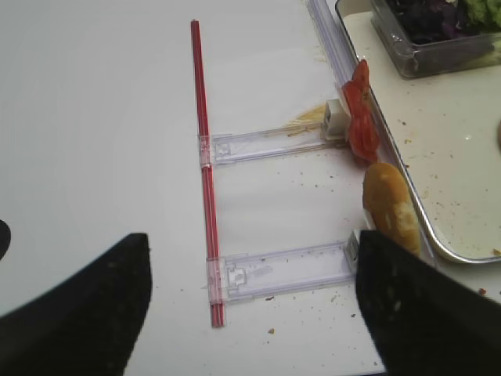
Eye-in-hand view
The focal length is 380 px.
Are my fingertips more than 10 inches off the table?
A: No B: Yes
A
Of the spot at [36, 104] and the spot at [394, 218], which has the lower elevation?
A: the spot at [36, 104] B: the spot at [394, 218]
A
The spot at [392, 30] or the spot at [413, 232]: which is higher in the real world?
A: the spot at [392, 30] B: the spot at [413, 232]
B
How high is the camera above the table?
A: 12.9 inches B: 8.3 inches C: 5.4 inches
A
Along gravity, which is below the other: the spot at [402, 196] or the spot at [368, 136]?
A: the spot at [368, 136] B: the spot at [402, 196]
A
